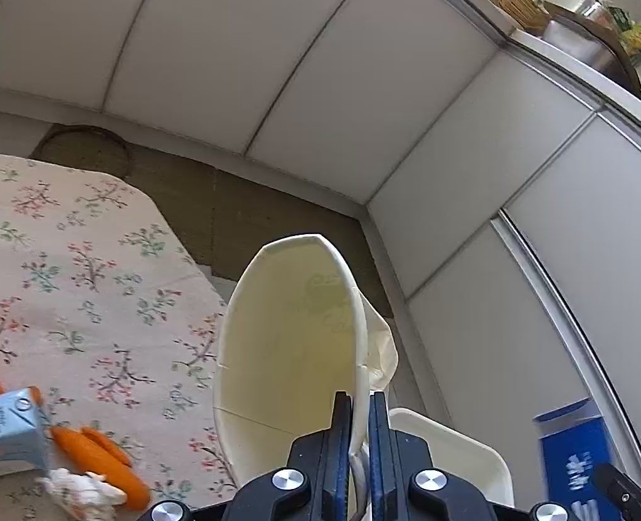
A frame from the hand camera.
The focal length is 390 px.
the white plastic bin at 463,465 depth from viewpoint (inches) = 17.0
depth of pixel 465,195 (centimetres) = 81.4
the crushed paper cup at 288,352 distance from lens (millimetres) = 162
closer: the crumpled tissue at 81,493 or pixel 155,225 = crumpled tissue at 81,493
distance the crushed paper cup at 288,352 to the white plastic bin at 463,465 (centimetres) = 40.5
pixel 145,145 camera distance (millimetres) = 905
